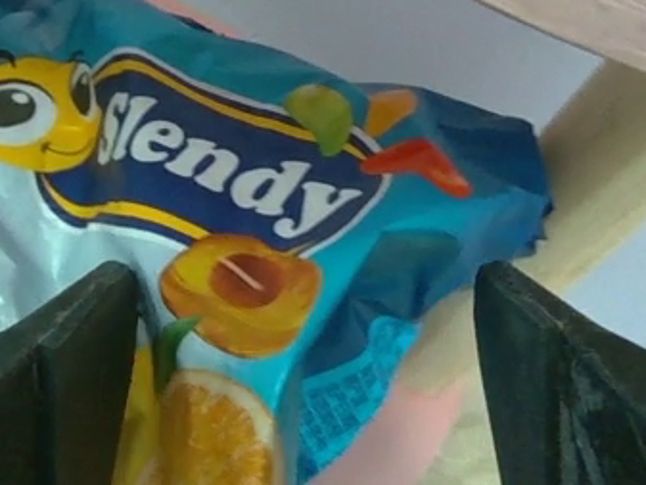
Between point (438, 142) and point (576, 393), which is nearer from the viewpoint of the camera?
point (576, 393)

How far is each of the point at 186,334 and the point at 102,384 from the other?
1.6 cm

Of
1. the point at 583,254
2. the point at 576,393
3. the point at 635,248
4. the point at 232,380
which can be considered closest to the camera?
the point at 576,393

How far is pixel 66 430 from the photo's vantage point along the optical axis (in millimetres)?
106

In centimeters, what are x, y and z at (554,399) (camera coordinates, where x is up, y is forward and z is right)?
(-1.9, 10.3, 2.8)

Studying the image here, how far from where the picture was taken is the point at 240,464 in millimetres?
123

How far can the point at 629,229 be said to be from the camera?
176 millimetres

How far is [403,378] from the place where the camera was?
0.229 meters

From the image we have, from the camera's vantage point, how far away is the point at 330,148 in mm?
151

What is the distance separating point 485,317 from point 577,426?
47 millimetres

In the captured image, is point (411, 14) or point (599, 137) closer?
point (599, 137)

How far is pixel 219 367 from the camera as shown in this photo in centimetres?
12.9

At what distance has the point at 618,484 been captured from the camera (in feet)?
0.270

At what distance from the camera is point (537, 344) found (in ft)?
0.362

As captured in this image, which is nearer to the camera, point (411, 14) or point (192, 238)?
point (192, 238)

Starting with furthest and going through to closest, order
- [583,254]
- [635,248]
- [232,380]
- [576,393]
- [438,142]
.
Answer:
[635,248], [583,254], [438,142], [232,380], [576,393]

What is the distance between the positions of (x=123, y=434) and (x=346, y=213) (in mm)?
51

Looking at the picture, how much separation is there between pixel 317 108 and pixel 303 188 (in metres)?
0.020

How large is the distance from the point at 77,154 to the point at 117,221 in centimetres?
2.5

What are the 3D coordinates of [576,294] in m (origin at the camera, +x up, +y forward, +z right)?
(-0.019, 0.312, 0.094)

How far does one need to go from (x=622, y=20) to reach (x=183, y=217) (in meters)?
0.092

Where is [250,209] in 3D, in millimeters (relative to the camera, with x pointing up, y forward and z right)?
(6, 146, -13)

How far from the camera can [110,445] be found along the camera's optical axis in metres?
0.129
